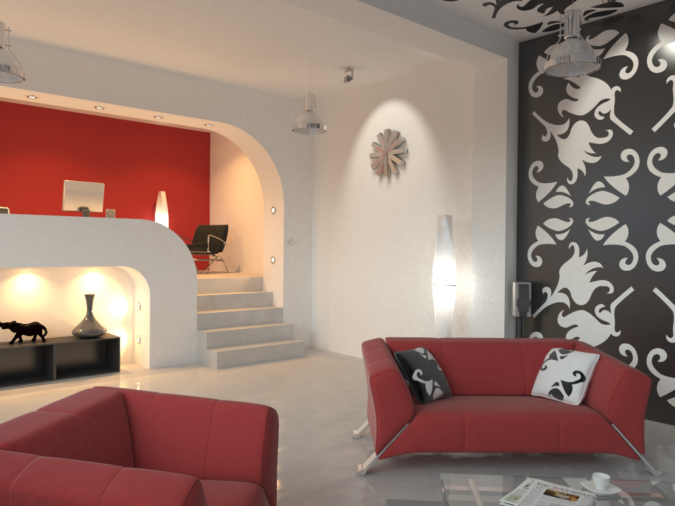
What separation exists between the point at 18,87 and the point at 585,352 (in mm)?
5773

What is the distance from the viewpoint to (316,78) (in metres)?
7.14

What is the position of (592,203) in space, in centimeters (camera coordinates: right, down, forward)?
(231, -44, 529)

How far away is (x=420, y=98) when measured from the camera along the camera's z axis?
22.4 ft

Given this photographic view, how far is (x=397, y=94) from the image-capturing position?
711cm

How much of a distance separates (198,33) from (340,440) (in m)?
4.01

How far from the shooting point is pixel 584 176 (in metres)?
5.35

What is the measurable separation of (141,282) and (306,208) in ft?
8.31

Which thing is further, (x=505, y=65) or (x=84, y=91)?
(x=84, y=91)

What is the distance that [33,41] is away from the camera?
594cm

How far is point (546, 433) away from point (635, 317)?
194cm

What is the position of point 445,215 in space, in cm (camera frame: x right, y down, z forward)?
(112, -38, 604)

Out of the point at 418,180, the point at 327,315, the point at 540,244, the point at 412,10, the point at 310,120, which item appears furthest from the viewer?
the point at 327,315

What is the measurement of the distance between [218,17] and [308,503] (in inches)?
164

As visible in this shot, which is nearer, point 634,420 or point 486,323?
point 634,420

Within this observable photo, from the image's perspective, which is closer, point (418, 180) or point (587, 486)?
point (587, 486)

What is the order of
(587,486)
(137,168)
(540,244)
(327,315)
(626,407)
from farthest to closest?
(137,168)
(327,315)
(540,244)
(626,407)
(587,486)

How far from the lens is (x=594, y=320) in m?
5.28

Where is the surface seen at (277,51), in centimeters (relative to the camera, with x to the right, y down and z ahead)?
(-64, -213, 617)

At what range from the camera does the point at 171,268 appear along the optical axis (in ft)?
22.9

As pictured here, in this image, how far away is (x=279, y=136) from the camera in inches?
314

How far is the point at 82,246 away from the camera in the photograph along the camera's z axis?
6.30 meters

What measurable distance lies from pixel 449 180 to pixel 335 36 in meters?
1.99
